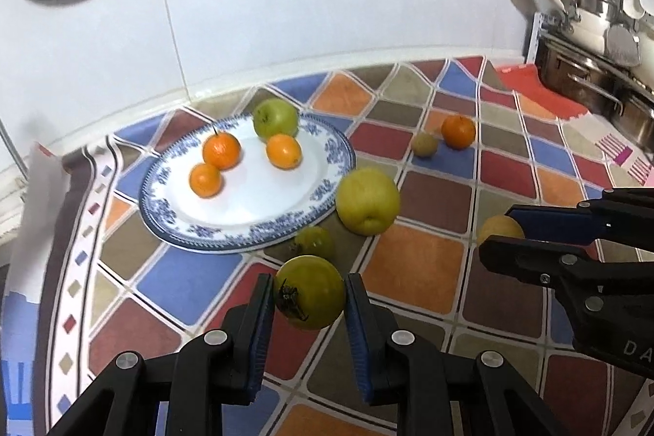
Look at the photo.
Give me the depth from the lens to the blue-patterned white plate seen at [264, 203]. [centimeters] 26.2cm
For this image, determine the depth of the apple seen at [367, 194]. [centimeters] 20.4cm
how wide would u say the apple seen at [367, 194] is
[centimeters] 4.7cm
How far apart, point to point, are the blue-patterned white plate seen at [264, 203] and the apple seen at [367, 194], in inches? 3.9in
